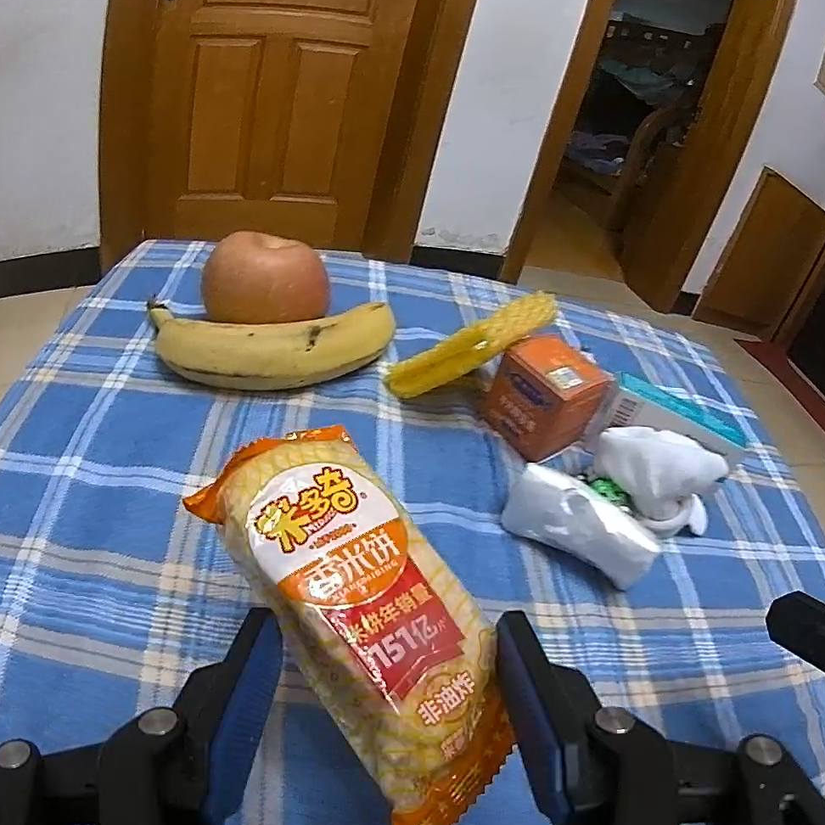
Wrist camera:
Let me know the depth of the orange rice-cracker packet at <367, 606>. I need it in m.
0.107 m

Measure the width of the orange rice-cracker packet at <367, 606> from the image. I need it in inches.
1.7 in

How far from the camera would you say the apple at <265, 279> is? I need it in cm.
25.5 cm

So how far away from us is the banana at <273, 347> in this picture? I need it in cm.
24.7 cm

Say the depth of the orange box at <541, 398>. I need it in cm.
24.6 cm

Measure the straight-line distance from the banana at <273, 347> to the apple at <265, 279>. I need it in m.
0.042 m

